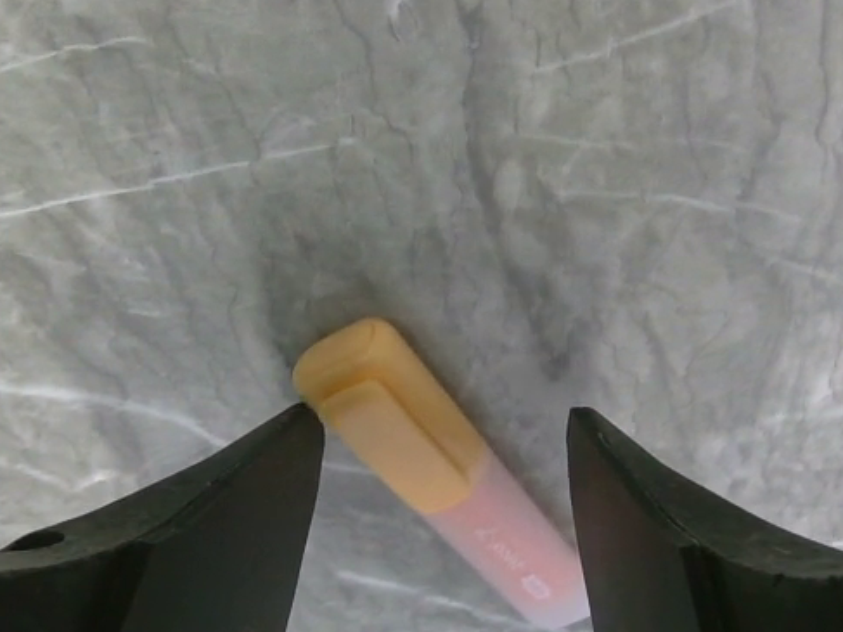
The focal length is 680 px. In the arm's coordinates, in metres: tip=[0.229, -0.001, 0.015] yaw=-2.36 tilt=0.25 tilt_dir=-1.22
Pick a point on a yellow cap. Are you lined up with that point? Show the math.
Yellow cap: pixel (360, 378)
Going straight down, the gripper lands at: (440, 420)
Error right in the picture ≈ -0.015 m
Error up in the picture ≈ 0.019 m
Picture right, in the arm's axes = (cos(yaw), sin(yaw)) = (cos(-2.36), sin(-2.36)) = (-0.710, -0.704)
Picture up, in the arm's axes = (-sin(yaw), cos(yaw)) = (0.704, -0.710)
Move = error right × picture right + error up × picture up = -0.015 × (-0.710, -0.704) + 0.019 × (0.704, -0.710) = (0.024, -0.003) m
Target = tip + move = (0.229, -0.001) + (0.024, -0.003) = (0.253, -0.004) m
Length of the move = √(0.024² + (-0.003)²) = 0.024 m
Lined up (within 0.02 m)? 0.024 ≥ 0.02, so no
